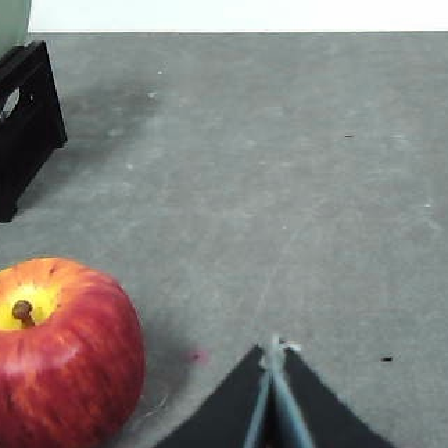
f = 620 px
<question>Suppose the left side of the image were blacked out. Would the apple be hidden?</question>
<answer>yes</answer>
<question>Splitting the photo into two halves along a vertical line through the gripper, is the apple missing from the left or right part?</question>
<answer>right</answer>
